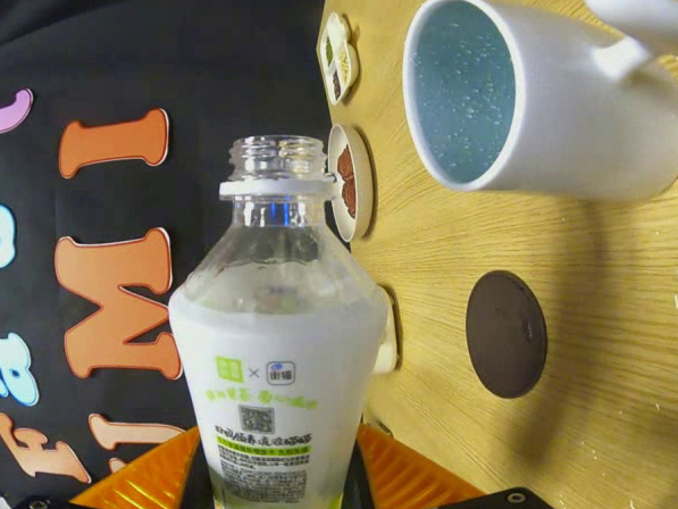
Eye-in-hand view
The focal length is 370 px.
Q: Say the depth of the point at (73, 273). (Unit: cm)
A: 64.4
Q: Which sits further from the lens, the point at (64, 205) or the point at (554, 314)?
A: point at (64, 205)
Q: Would you say the point at (254, 491) sits under 20 cm away from the camera? Answer yes or no.
A: Yes
Q: Looking at this photo, what's the depth of the point at (311, 317) (cm)?
A: 8.1
